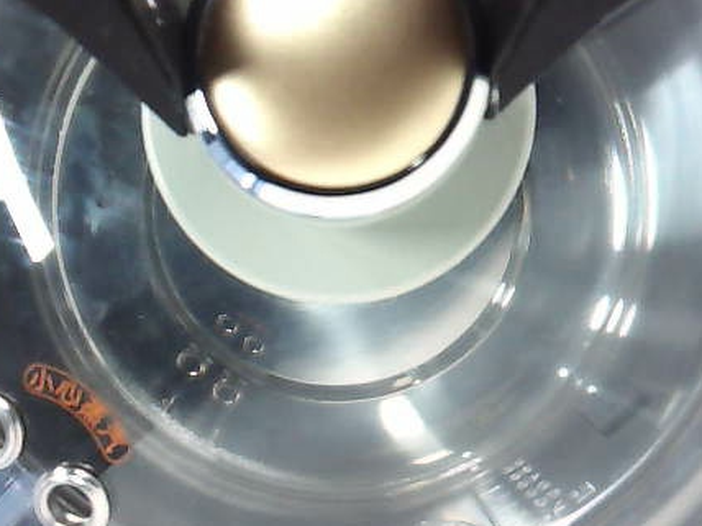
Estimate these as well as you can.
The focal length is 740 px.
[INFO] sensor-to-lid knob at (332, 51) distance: 4.3 in
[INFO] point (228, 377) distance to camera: 10.0 in
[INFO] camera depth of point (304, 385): 10.1 in
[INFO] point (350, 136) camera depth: 4.3 in
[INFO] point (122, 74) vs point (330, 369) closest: point (122, 74)
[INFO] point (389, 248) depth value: 4.9 in
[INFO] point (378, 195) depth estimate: 4.3 in
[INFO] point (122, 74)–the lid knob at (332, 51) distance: 1.2 in
